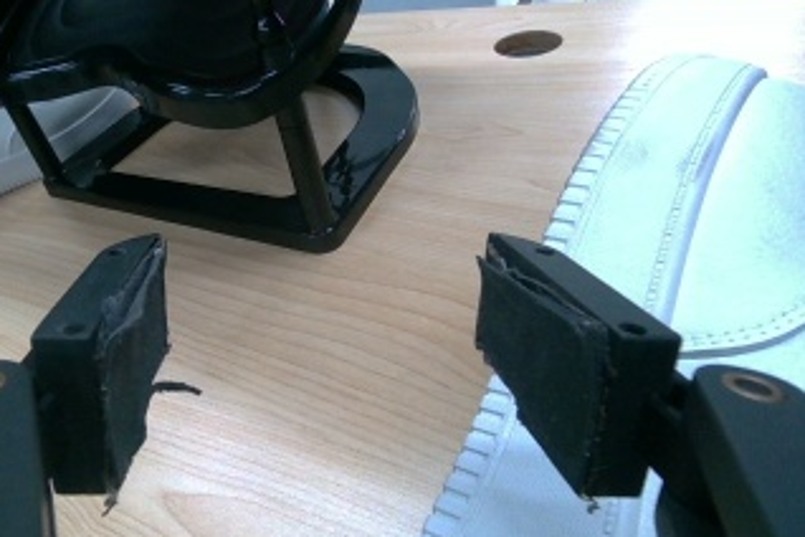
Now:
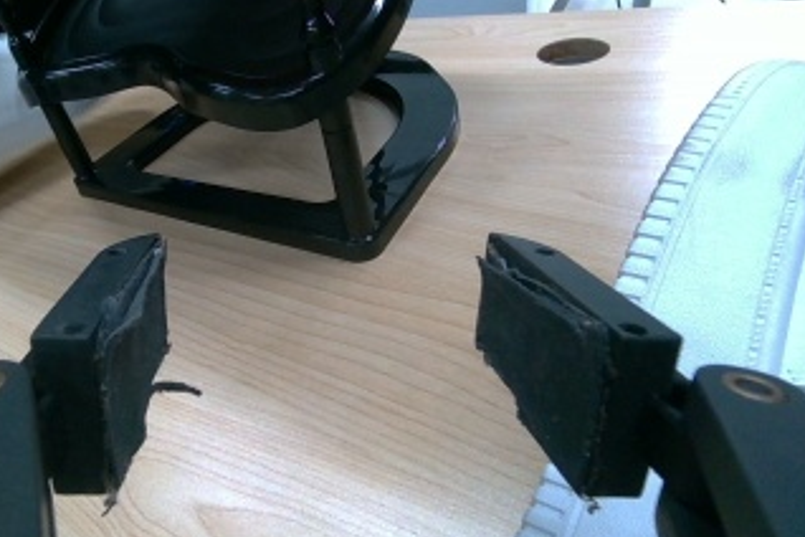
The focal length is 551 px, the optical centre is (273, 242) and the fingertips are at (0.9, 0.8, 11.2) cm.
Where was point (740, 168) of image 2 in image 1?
[642, 156]
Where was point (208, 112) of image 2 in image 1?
[168, 112]
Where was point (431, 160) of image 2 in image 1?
[390, 153]
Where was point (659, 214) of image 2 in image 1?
[571, 199]
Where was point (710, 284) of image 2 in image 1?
[611, 264]
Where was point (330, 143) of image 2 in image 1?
[287, 138]
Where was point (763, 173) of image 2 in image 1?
[661, 160]
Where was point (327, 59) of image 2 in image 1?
[280, 57]
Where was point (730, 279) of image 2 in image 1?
[628, 258]
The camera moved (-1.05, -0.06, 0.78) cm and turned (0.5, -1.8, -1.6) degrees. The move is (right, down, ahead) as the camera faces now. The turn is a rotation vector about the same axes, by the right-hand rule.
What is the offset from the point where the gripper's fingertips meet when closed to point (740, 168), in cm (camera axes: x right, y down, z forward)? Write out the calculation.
Match in image 1: (642, 156)
Lens distortion: small
Without the rotation = (642, 156) rotated by (-0.5, 1.8, 1.6) degrees = (669, 170)
Parallax in x = 669 − 740 = -71 px
Pixels from centre = 669 − 273 = 396 px
Depth = (focal length × move right − pixels from centre × move ahead) ÷ parallax = (551 × (-1.05) − 396 × 0.78) ÷ (-71) = (-578.55 − 308.88) ÷ (-71) = -887.43 ÷ (-71) = 12.5 cm
Right of the camera = (x − centre x) × depth ÷ focal length = (740 − 273) × 12.5 ÷ 551 = 10.6 cm
Down from the camera = (y − centre y) × depth ÷ focal length = (168 − 242) × 12.5 ÷ 551 = -1.7 cm
Offset = (right, down, depth) − fingertips = (10.6, -1.7, 12.5) − (0.9, 0.8, 11.2) = (9.7, -2.5, 1.3) cm
Between the fingers? no
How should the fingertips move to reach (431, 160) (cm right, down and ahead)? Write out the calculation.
Match in image 1: (390, 153)
Lens distortion: small
Without the rotation = (390, 153) rotated by (-0.5, 1.8, 1.6) degrees = (410, 161)
Parallax in x = 410 − 431 = -21 px
Pixels from centre = 410 − 273 = 137 px
Depth = (focal length × move right − pixels from centre × move ahead) ÷ parallax = (551 × (-1.05) − 137 × 0.78) ÷ (-21) = (-578.55 − 106.86) ÷ (-21) = -685.41 ÷ (-21) = 32.6 cm
Right of the camera = (x − centre x) × depth ÷ focal length = (431 − 273) × 32.6 ÷ 551 = 9.3 cm
Down from the camera = (y − centre y) × depth ÷ focal length = (160 − 242) × 32.6 ÷ 551 = -4.9 cm
Offset = (right, down, depth) − fingertips = (9.3, -4.9, 32.6) − (0.9, 0.8, 11.2) = (8.4, -5.7, 21.4) cm
Between the fingers? no
